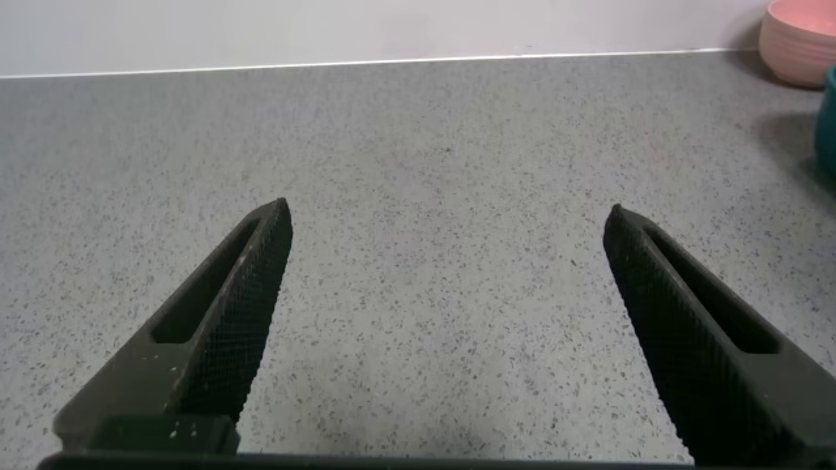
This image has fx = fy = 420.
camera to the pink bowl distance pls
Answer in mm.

It's roughly 496 millimetres from the lens.

